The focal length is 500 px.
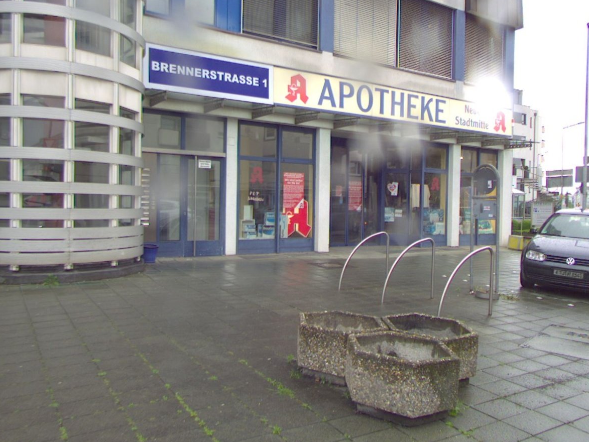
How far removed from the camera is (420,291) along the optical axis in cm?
782

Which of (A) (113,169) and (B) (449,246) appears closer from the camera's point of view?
(A) (113,169)

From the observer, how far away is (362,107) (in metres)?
12.9

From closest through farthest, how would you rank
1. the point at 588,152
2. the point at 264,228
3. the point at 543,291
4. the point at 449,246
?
the point at 543,291
the point at 264,228
the point at 449,246
the point at 588,152

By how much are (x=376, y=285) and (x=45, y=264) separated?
5.13 metres

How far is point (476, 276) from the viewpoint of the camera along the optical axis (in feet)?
32.0

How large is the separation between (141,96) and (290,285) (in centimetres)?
443

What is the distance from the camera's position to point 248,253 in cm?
1154

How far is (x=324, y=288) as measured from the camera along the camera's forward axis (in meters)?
7.67

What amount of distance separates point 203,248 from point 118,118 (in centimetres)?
390

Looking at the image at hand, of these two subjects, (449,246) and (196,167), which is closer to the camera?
(196,167)

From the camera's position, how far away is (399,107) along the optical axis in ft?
44.5

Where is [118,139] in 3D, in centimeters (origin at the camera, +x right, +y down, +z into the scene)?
(-284, -126, 798)

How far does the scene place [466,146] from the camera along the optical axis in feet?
51.1

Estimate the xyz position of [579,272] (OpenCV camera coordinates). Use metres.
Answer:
(4.56, 0.79, 8.05)

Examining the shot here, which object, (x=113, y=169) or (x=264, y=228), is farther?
(x=264, y=228)

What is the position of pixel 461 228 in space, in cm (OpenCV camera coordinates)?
(520, 22, 1556)

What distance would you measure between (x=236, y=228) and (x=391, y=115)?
17.4 feet

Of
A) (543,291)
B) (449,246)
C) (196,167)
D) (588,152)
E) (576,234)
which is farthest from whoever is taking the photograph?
(588,152)

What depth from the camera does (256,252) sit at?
462 inches

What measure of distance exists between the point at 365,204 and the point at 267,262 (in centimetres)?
868

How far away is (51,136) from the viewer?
27.5 feet

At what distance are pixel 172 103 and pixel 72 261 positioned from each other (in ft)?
13.8
